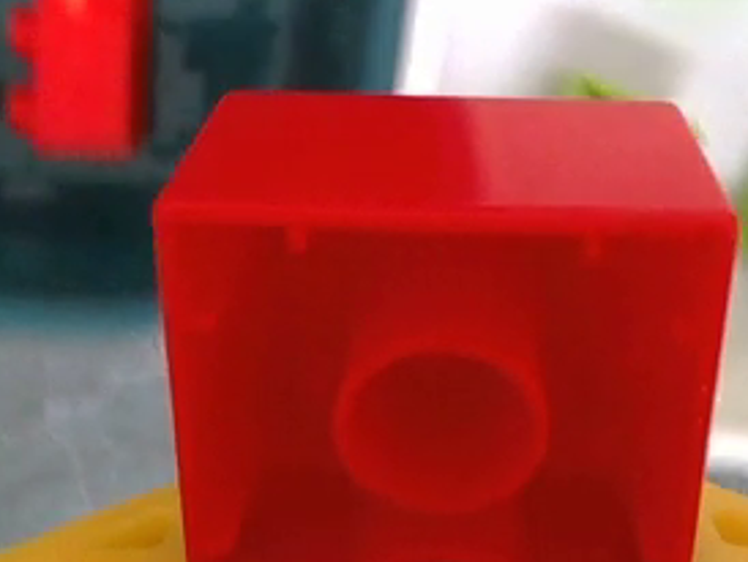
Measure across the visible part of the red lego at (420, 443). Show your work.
Physical span ≈ 2.9 cm
Edge pixels: (178, 443), (702, 443)
Span in the image = 702 − 178 = 524 px
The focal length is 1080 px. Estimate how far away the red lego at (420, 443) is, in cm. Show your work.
Depth = focal length × physical span / span in the image = 1080 × 2.9 / 524 = 6.0 cm
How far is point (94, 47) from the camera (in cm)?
21.4
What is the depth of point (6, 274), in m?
0.203
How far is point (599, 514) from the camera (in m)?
0.062
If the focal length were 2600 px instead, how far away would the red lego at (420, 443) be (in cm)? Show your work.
Depth = focal length × physical span / span in the image = 2600 × 2.9 / 524 = 14.4 cm
